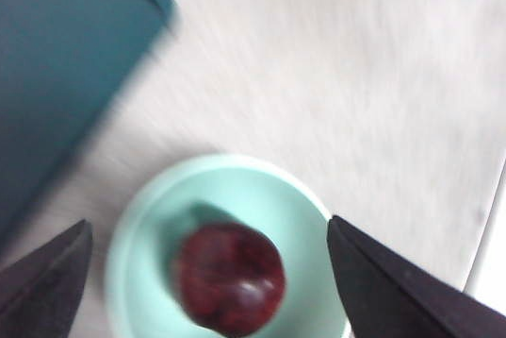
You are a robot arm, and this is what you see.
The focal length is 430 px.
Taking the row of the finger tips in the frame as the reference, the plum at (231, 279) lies below it.
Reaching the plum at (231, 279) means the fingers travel 1cm right, 7cm down and 6cm forward.
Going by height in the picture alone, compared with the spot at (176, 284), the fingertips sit higher.
